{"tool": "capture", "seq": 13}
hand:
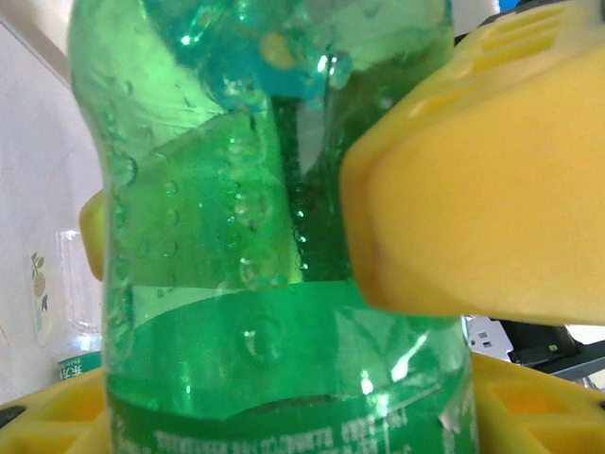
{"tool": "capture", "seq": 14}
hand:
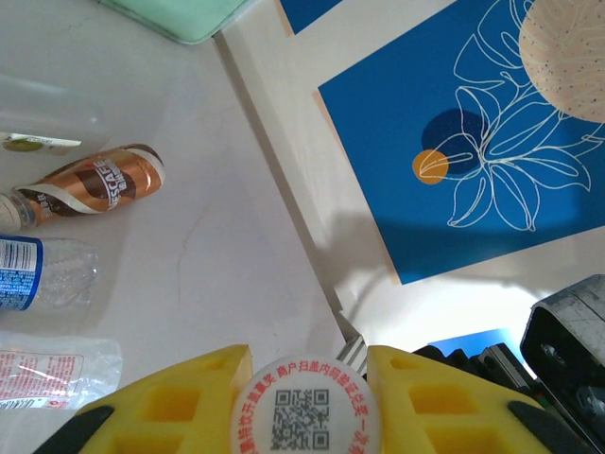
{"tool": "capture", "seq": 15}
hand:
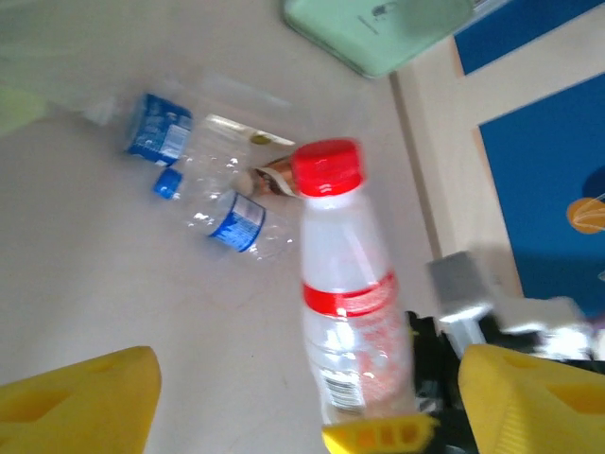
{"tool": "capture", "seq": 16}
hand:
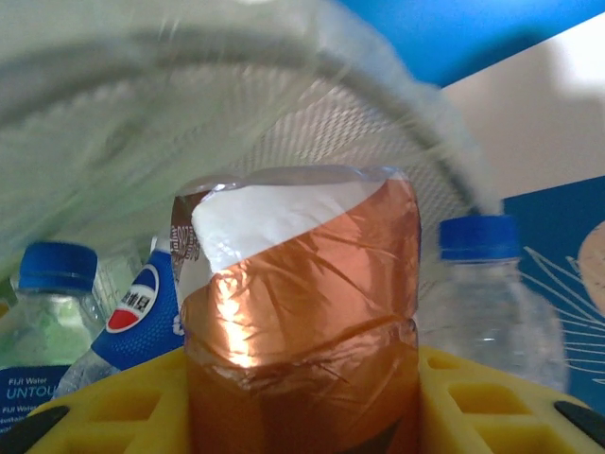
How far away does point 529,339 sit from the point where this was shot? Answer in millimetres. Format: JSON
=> {"result_mm": 128}
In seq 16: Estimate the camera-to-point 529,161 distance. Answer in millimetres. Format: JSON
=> {"result_mm": 340}
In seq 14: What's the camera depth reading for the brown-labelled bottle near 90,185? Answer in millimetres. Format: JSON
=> {"result_mm": 341}
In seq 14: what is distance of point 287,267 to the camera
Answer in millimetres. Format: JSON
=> {"result_mm": 649}
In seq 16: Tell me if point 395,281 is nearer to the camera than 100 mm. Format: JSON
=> {"result": true}
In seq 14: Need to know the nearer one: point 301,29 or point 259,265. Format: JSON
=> {"result": "point 259,265"}
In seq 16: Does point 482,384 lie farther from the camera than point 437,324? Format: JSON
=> {"result": false}
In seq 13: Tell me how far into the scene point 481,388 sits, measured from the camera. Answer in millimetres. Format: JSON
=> {"result_mm": 69}
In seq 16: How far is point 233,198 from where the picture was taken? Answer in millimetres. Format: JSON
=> {"result_mm": 65}
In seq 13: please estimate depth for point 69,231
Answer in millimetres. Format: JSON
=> {"result_mm": 407}
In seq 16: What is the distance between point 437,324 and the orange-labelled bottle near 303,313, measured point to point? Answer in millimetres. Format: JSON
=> {"result_mm": 103}
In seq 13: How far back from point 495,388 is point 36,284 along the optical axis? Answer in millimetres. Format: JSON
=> {"result_mm": 283}
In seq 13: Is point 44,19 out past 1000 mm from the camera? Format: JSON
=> {"result": false}
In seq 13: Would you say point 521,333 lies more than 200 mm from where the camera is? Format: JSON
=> {"result": true}
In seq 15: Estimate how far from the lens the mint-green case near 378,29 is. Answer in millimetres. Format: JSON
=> {"result_mm": 615}
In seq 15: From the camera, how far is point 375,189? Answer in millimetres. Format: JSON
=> {"result_mm": 673}
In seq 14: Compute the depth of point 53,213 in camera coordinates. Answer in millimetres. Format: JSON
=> {"result_mm": 325}
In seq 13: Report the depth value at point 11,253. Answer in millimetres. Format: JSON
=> {"result_mm": 347}
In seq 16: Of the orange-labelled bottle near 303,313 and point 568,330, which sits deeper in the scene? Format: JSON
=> {"result": "point 568,330"}
